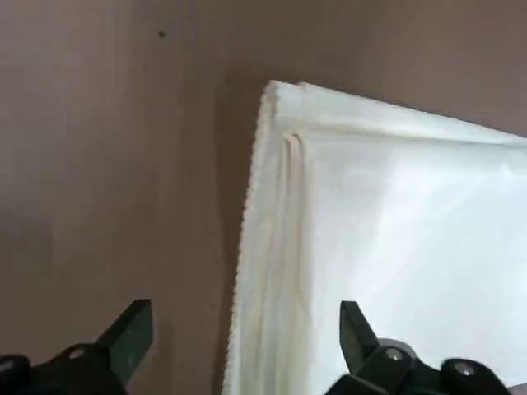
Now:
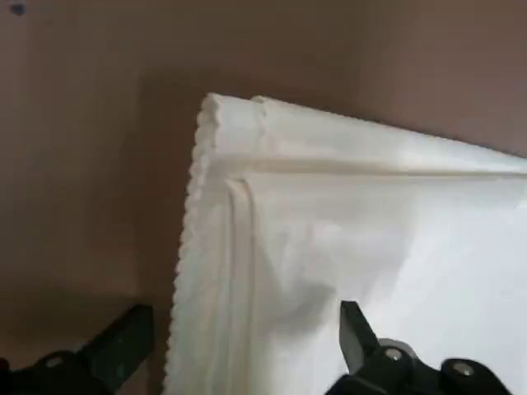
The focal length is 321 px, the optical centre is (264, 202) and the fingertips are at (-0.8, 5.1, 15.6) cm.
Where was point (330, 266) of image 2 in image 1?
[359, 204]
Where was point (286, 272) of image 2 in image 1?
[326, 207]
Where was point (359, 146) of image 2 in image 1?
[376, 118]
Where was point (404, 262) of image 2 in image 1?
[415, 207]
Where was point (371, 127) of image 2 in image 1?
[383, 105]
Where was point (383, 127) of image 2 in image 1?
[391, 106]
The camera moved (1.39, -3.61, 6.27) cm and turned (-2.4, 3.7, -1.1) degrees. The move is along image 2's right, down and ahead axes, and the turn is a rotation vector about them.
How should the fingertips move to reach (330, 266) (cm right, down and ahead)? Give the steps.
In image 1: (359, 204)
Lens distortion: small
Corrected for the turn = (359, 204) rotated by (2.4, -3.7, 1.1) degrees = (337, 192)
Parallax in y = 192 - 266 = -74 px
Pixels from centre = 192 - 202 = -10 px
Depth = (focal length · move down - pixels from centre · move ahead) / parallax = (321 · (-3.61) - (-10) · 6.27) / (-74) = (-1158.81 - (-62.7)) / (-74) = -1096.11 / (-74) = 14.8 cm
Right of the camera = (x - centre x) · depth / focal length = (330 - 264) · 14.8 / 321 = 3.0 cm
Down from the camera = (y - centre y) · depth / focal length = (266 - 202) · 14.8 / 321 = 3.0 cm
From the fingertips = (right, down, depth) - fingertips = (3.0, 3.0, 14.8) - (-0.8, 5.1, 15.6) = (3.8, -2.1, -0.8) cm
If I closed now, would that point be between the fingertips? no
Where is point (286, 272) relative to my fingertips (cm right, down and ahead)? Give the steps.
In image 1: (326, 207)
Lens distortion: small
Corrected for the turn = (326, 207) rotated by (2.4, -3.7, 1.1) degrees = (305, 195)
Parallax in y = 195 - 272 = -77 px
Pixels from centre = 195 - 202 = -7 px
Depth = (focal length · move down - pixels from centre · move ahead) / parallax = (321 · (-3.61) - (-7) · 6.27) / (-77) = (-1158.81 - (-43.89)) / (-77) = -1114.92 / (-77) = 14.5 cm
Right of the camera = (x - centre x) · depth / focal length = (286 - 264) · 14.5 / 321 = 1.0 cm
Down from the camera = (y - centre y) · depth / focal length = (272 - 202) · 14.5 / 321 = 3.2 cm
From the fingertips = (right, down, depth) - fingertips = (1.0, 3.2, 14.5) - (-0.8, 5.1, 15.6) = (1.8, -1.9, -1.1) cm
If I closed now, would that point be between the fingertips? no
